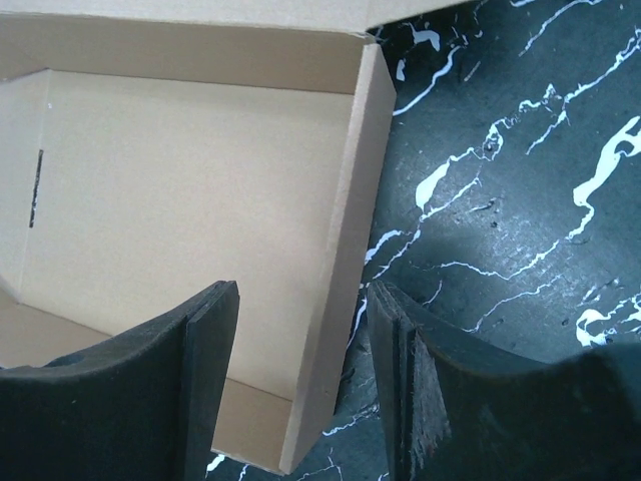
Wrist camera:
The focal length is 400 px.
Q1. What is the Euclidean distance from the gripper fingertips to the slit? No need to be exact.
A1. 26cm

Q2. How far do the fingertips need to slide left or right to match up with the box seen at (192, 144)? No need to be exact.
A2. Left: 7cm

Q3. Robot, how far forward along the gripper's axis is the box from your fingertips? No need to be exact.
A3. 13cm

